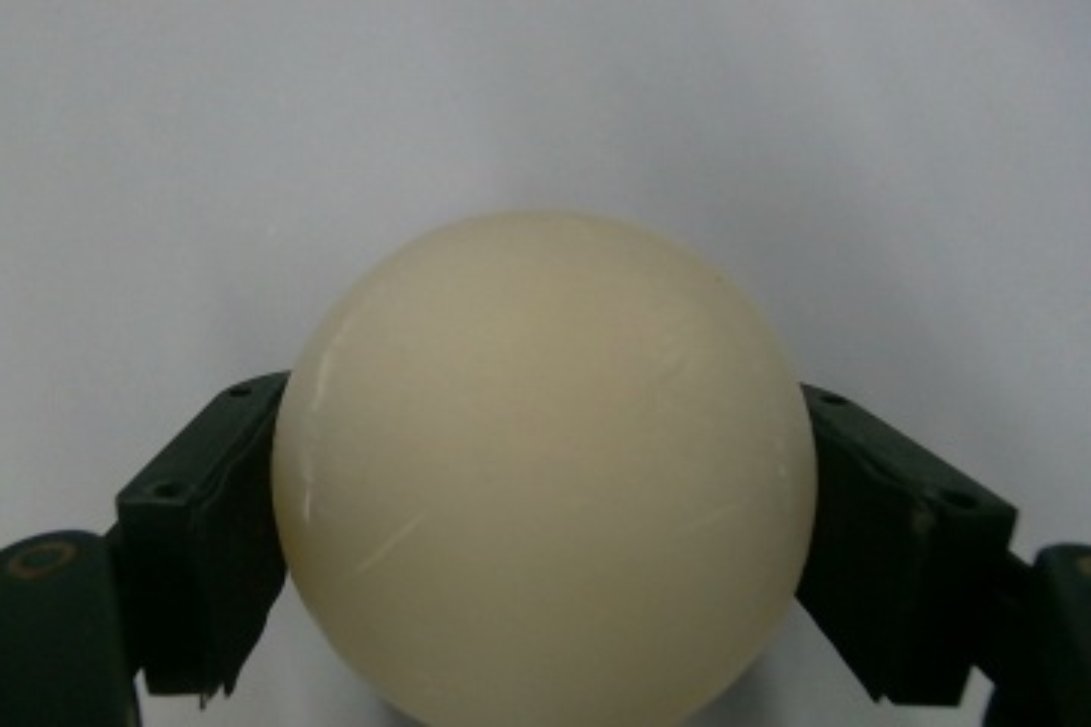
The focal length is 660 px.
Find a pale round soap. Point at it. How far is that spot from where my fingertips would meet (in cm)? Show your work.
Where the fingertips would meet: at (511, 401), depth: about 11.2 cm
Pale round soap: at (543, 446), depth: about 8.0 cm
Ahead = object depth - fingertip depth = 8.0 - 11.2 = -3.2 cm
Right of the fingertips: about 0.1 cm
Down from the fingertips: about 0.4 cm
Total distance = sqrt(ahead^2 + right^2 + down^2) = sqrt((-3.2)^2 + 0.1^2 + 0.4^2) = 3.2 cm
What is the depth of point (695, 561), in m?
0.079
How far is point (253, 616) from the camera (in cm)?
7.6
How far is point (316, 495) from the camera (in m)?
0.082
